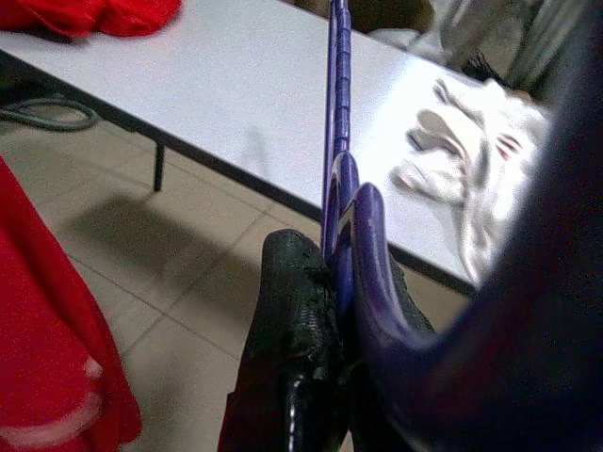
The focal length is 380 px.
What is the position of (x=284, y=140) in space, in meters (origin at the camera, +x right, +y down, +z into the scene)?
(-0.015, -0.082, 0.380)

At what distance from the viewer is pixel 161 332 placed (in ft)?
3.10

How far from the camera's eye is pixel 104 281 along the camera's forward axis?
101.1 cm

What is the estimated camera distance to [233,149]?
345mm

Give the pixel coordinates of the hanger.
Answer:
[336,114]

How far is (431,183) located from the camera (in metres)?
0.36

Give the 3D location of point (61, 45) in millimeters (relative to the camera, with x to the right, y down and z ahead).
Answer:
(-258, -195, 417)

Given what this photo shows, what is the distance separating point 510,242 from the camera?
0.197 ft

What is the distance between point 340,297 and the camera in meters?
0.08

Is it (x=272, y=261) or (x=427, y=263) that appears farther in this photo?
(x=427, y=263)

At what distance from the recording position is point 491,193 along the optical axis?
1.102 ft

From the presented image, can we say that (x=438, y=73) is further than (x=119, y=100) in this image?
Yes

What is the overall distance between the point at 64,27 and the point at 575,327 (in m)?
0.53

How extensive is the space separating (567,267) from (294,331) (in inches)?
1.56

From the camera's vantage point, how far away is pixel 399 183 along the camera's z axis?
1.233 ft

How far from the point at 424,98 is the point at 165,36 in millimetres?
390

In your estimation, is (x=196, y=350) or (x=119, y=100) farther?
(x=196, y=350)

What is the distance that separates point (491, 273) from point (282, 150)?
0.32 meters
